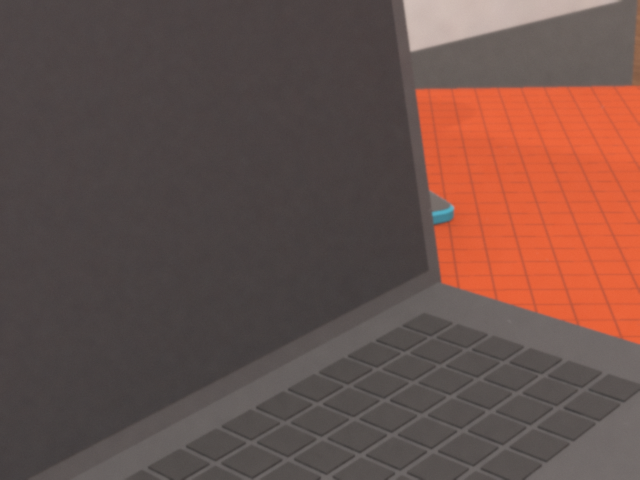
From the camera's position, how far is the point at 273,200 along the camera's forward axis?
1.747ft

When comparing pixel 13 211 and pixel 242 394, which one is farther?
pixel 242 394

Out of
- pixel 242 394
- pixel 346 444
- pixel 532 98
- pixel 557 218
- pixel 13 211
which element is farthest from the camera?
pixel 532 98

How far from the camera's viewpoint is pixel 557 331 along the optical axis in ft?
1.863

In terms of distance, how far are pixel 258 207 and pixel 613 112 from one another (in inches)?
18.30

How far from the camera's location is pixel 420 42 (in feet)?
14.013

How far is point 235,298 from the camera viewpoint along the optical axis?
1.707 feet

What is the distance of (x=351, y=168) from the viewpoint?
56.7cm

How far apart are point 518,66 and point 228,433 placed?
3658mm

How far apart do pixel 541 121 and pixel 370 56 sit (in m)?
0.358

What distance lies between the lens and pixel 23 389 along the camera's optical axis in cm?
44.8

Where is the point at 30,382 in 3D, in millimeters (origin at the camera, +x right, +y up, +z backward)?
(-102, -50, -450)

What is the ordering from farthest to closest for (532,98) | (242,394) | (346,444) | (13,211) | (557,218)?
(532,98) → (557,218) → (242,394) → (346,444) → (13,211)

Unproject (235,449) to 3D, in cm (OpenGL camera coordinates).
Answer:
(-3.2, -7.9, -48.2)

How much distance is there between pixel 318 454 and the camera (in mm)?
476

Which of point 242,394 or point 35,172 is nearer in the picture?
point 35,172

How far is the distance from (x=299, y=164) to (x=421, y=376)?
0.103 m

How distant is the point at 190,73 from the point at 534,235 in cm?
27.7

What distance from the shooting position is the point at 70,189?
45.7cm

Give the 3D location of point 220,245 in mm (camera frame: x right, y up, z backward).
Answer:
(-40, -2, -512)

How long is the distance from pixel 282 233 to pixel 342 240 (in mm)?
38

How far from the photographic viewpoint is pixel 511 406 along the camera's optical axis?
1.657 feet

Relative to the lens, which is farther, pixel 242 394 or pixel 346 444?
pixel 242 394
